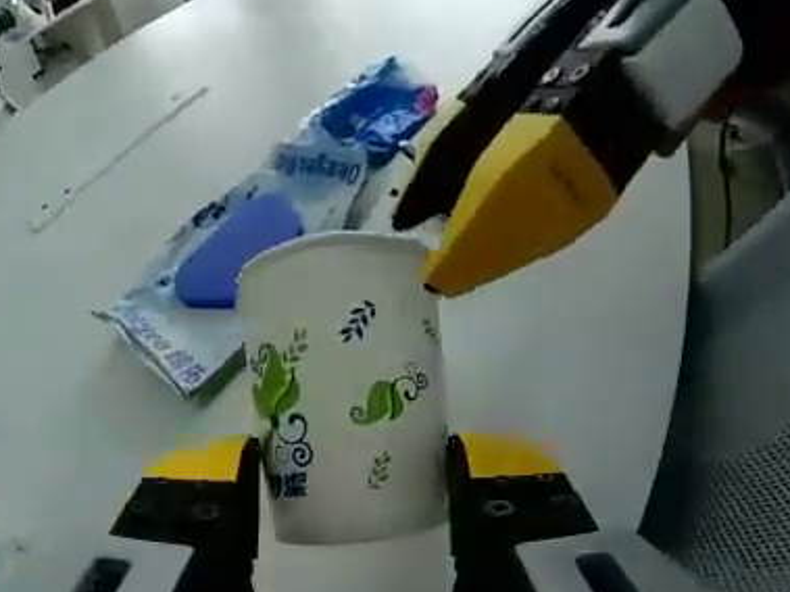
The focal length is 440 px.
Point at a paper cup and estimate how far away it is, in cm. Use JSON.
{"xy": [338, 317], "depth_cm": 10.4}
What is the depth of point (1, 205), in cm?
46.1
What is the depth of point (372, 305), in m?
0.105
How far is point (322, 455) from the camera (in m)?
0.094
